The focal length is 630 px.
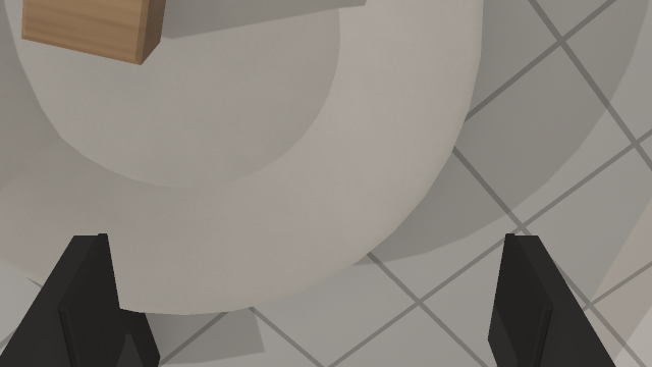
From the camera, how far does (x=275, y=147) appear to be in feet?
0.64

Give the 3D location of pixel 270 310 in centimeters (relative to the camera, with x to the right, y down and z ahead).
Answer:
(-2.0, 4.5, 22.5)

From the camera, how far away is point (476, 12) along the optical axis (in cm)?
16.4

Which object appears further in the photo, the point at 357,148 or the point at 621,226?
the point at 621,226

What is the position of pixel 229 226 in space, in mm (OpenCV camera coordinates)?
(-30, 14, 199)

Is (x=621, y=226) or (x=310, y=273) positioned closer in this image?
(x=310, y=273)

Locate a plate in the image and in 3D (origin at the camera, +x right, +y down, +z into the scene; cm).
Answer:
(232,144), at (-2.8, -1.2, 19.4)

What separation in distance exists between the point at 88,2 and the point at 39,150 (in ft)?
0.20

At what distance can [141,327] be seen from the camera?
0.711 ft

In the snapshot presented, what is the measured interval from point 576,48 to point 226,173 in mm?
113

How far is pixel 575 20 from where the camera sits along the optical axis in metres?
0.19

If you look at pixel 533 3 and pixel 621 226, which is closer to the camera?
pixel 533 3

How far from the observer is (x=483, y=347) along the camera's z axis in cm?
23.7

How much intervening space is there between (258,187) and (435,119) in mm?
59

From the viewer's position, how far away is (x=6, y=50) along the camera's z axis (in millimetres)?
178

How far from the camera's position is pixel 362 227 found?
19.2 centimetres

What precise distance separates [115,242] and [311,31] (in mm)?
88

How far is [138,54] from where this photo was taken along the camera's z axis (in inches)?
6.03
